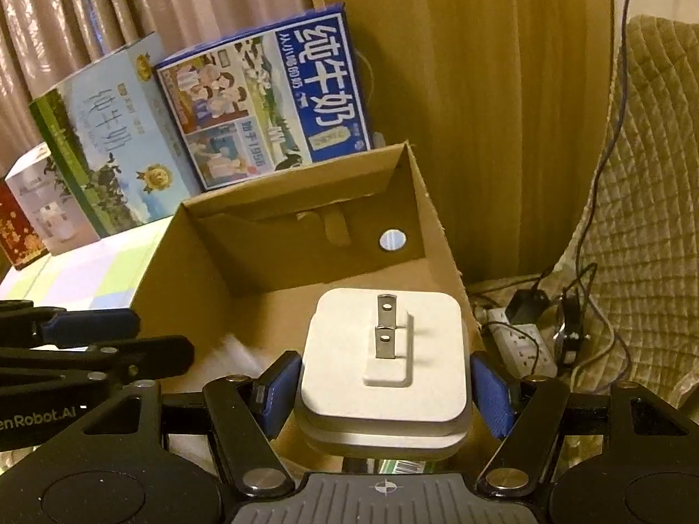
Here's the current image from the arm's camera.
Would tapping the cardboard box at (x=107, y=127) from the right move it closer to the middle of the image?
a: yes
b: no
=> b: no
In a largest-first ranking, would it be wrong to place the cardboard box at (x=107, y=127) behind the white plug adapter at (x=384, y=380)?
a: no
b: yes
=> b: yes
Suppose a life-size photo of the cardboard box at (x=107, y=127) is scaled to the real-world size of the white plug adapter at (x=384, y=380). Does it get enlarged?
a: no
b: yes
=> a: no
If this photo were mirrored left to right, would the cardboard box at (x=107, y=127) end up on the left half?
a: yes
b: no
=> b: no
